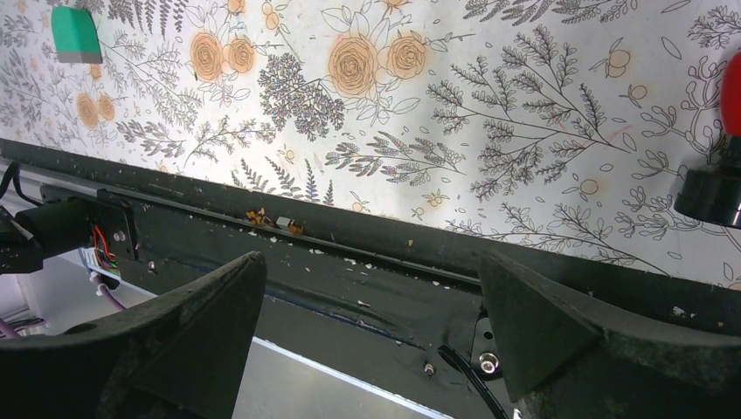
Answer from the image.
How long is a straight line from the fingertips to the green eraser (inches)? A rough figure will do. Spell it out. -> Seventeen inches
